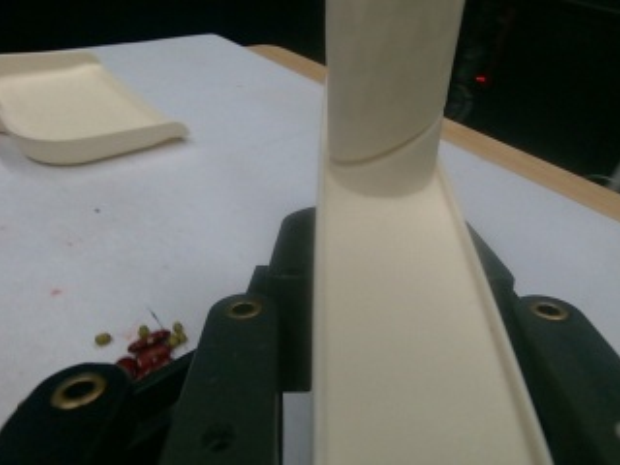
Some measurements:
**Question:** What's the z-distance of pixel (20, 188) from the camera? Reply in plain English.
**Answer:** The depth is 25.3 cm.

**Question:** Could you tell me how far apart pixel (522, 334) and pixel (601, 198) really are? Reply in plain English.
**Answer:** Around 36.3 cm.

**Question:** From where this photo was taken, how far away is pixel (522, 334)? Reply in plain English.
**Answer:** Maybe 6.8 cm.

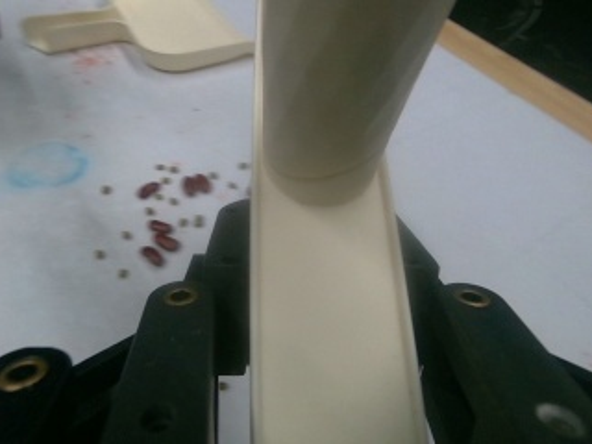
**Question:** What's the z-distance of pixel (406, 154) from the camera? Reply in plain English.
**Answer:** The depth is 31.3 cm.

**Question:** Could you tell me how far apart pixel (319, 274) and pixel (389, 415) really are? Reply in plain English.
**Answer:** Around 2.7 cm.

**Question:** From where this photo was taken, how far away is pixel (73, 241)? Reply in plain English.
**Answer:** Maybe 22.8 cm.

